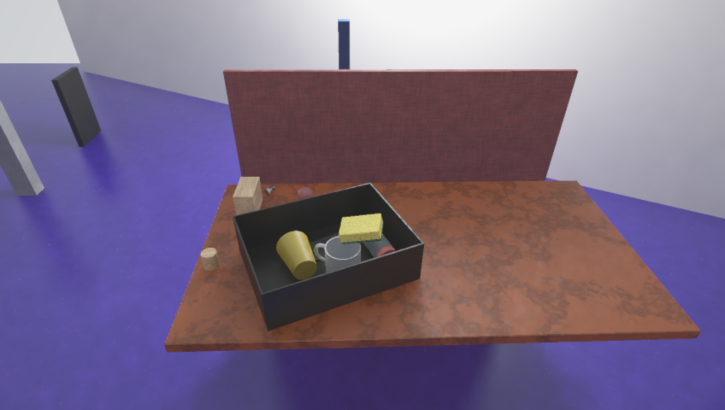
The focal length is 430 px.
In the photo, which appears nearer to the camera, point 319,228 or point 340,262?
point 340,262

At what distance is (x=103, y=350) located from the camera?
198.2 cm

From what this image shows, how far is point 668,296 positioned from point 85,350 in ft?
7.438

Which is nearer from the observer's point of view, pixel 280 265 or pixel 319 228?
pixel 280 265

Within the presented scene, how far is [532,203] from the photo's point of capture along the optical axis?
1.398m

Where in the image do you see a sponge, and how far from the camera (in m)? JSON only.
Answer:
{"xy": [361, 229], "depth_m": 1.074}

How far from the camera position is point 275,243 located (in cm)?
121.8

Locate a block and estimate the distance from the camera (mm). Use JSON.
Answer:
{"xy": [248, 195], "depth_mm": 1267}

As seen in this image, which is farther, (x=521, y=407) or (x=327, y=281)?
(x=521, y=407)

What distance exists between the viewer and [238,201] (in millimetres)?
1268

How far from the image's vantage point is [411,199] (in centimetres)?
141.0

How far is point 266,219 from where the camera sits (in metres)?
1.175

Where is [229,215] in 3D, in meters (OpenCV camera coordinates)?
(-0.408, 0.033, 1.328)

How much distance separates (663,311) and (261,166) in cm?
135.7

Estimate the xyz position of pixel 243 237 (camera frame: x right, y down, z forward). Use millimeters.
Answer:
(-323, 87, 1173)

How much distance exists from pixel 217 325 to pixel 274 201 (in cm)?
49.7

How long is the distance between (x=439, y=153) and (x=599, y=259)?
0.705 metres

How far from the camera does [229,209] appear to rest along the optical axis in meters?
1.353

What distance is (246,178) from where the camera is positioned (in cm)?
134.0

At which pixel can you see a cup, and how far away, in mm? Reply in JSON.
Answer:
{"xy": [297, 254], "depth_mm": 1070}

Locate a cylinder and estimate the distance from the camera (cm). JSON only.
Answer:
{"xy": [209, 259], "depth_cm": 110.9}
